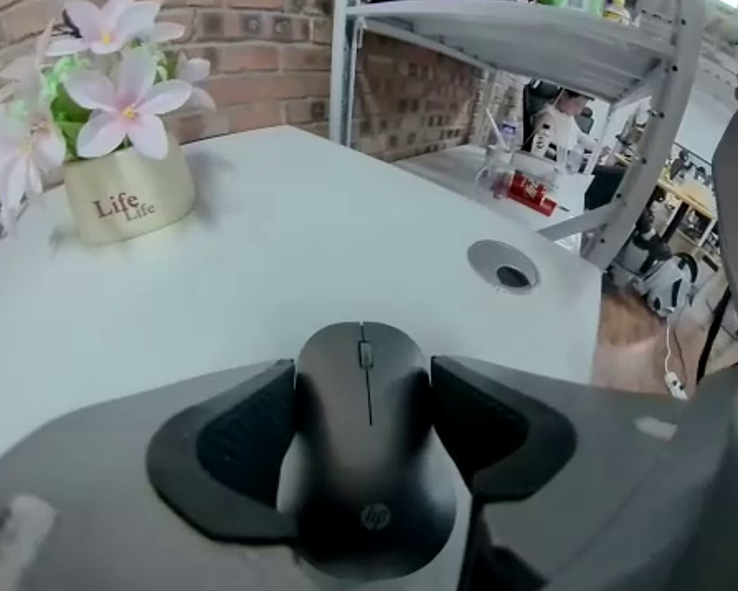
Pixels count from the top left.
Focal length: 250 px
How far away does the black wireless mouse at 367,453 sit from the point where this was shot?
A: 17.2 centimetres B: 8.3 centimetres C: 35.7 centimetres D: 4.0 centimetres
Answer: B
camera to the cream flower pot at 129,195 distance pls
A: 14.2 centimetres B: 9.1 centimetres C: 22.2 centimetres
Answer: A
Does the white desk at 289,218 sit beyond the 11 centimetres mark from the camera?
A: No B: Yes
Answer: B
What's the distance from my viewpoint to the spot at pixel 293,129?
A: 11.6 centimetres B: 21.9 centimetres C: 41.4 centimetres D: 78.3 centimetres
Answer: C
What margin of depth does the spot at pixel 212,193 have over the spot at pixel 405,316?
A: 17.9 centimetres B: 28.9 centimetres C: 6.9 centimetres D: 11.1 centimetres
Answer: C
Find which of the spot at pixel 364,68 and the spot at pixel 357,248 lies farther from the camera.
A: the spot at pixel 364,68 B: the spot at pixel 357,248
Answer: A
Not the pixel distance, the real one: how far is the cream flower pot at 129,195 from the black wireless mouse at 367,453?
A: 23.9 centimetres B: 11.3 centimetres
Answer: A
